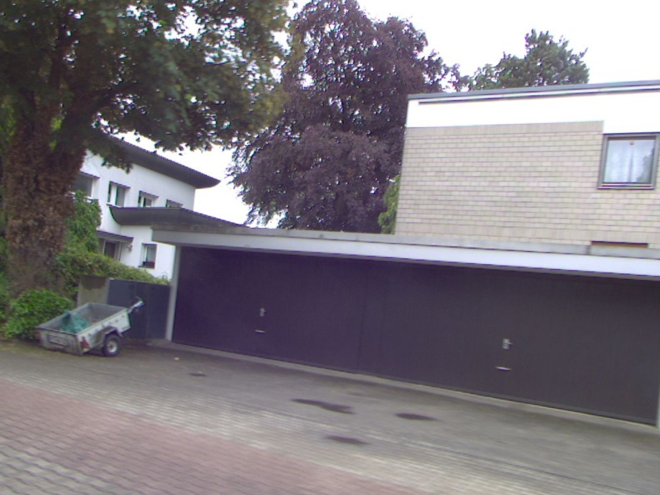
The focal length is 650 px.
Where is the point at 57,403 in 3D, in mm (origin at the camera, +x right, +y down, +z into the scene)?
(-2884, 1579, 6660)

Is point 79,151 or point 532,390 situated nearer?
point 532,390

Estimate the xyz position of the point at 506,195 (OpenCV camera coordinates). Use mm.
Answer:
(4567, -1266, 17490)

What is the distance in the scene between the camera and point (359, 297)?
12.9 meters

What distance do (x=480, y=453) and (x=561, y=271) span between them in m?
4.76

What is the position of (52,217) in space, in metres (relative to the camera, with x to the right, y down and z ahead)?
(-5.30, -0.55, 12.31)

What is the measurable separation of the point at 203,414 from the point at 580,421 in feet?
20.8

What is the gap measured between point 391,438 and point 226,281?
811cm

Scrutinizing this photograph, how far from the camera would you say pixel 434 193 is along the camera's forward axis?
18377 mm

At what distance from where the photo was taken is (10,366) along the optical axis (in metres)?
8.64

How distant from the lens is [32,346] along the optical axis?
11.2m

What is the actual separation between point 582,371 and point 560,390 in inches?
18.5

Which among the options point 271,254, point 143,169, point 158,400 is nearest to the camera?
point 158,400

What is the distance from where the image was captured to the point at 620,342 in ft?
35.3

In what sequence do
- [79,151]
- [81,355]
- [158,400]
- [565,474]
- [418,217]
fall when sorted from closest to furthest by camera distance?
[565,474]
[158,400]
[81,355]
[79,151]
[418,217]

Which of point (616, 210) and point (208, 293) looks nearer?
point (208, 293)

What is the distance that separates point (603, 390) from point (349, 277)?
498cm

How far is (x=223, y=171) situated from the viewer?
3976 centimetres

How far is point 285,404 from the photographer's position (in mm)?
8247

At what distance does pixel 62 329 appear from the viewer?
1097cm

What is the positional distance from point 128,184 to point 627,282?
27718mm

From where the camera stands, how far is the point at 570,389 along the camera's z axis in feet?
35.9

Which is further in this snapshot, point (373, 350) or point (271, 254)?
point (271, 254)
